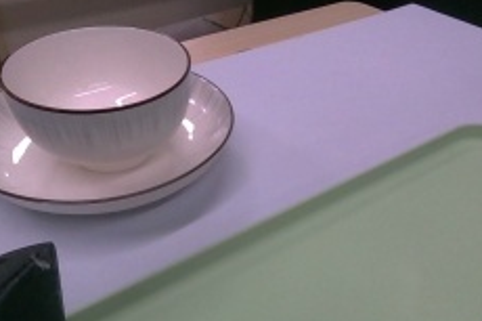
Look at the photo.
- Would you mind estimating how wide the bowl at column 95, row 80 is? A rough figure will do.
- around 10 centimetres
